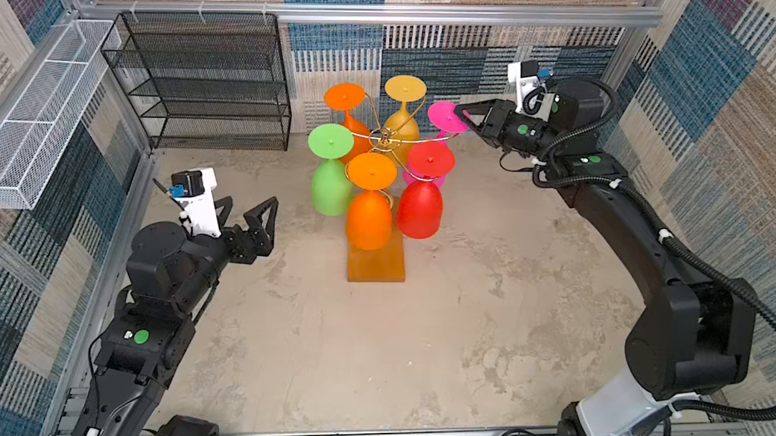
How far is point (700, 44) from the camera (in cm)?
85.5
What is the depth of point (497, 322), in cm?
90.9
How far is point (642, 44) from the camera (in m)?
1.030
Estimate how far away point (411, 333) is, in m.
0.907
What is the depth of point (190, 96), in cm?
116.1
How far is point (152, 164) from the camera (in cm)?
121.5
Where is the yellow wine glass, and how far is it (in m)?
(403, 132), 0.899 m
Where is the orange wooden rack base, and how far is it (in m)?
(387, 264), 0.970 m
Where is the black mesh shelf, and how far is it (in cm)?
(195, 80), 112.6 cm
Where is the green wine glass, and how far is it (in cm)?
(330, 143), 75.2 cm
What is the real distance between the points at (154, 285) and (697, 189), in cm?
96.3
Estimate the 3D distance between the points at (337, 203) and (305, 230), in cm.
24.9
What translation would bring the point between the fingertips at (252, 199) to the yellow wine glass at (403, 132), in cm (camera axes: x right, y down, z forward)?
25.5, -12.3, 19.9
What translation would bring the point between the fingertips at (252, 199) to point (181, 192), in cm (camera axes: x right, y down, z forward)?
-6.2, -1.4, -12.6
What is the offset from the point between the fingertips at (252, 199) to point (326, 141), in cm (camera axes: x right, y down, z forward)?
11.1, -9.4, 5.4
